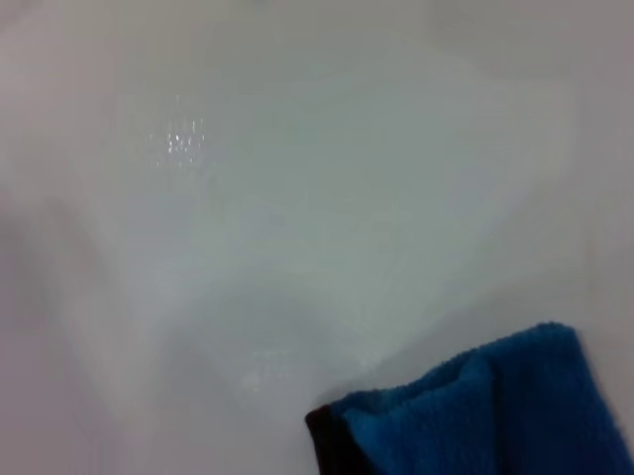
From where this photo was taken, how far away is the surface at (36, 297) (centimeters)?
27.0
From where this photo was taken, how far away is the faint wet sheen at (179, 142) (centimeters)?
26.6
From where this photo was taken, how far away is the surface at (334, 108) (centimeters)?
24.9
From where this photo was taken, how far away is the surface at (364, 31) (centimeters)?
25.3
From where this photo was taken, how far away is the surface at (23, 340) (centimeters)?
26.7
